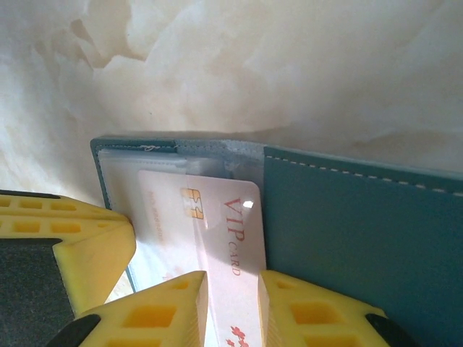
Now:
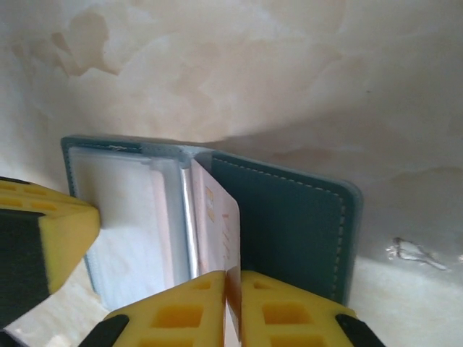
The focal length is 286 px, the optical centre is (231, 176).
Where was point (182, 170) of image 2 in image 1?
moved
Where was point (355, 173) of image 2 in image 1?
out of view
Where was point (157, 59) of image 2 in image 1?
[190, 34]
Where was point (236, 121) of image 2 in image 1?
[296, 102]
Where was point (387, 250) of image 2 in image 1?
out of view
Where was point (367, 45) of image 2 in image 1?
out of view
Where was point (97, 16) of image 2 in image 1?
out of view
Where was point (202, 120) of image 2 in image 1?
[251, 105]
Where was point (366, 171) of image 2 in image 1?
out of view
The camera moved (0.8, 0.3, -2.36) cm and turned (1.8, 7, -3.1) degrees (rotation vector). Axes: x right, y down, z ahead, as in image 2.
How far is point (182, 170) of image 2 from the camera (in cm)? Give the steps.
In image 1: it moved, so can't triangulate
Depth by eye ≈ 12.0 cm
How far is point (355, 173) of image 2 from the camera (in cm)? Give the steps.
In image 1: out of view, so can't triangulate
Depth by eye ≈ 9.4 cm
